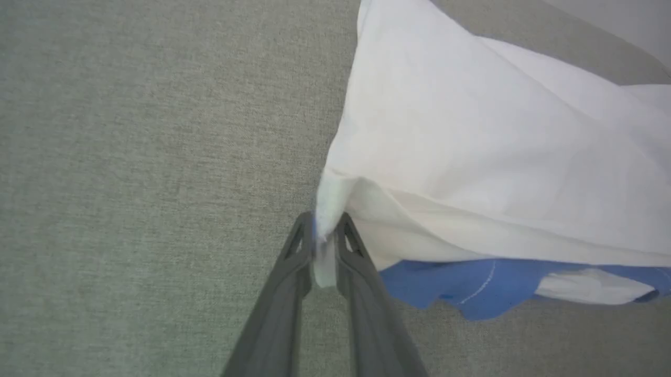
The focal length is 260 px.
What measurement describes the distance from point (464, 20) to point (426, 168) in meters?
0.20

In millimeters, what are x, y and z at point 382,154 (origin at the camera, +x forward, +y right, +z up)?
(163, 31, 29)

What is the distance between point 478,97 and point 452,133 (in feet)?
0.15

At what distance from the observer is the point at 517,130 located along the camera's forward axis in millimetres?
188

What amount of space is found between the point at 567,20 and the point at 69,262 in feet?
1.83

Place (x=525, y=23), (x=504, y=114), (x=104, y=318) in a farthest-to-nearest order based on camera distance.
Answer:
(x=525, y=23) > (x=504, y=114) > (x=104, y=318)

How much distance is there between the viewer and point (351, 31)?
8.09 inches

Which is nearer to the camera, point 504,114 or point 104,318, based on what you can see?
point 104,318

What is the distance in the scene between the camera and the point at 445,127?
0.18m

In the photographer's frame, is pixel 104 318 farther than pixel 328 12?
No

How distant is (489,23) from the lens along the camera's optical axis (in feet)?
0.88

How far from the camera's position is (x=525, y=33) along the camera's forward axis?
0.918 feet

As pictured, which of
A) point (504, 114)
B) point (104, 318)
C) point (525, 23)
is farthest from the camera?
point (525, 23)

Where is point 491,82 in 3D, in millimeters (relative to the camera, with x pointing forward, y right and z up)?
(197, 124, 93)

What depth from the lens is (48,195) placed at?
0.332 ft

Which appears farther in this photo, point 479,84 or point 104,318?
point 479,84

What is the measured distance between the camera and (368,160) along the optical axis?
6.22 inches

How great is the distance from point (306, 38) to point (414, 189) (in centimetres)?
14.0

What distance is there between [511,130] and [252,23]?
208 millimetres

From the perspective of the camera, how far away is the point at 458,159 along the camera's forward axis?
0.17 metres

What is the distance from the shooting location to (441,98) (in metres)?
0.19

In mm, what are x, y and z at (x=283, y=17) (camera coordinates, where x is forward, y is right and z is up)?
(195, -39, 143)

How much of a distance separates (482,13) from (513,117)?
0.16 m
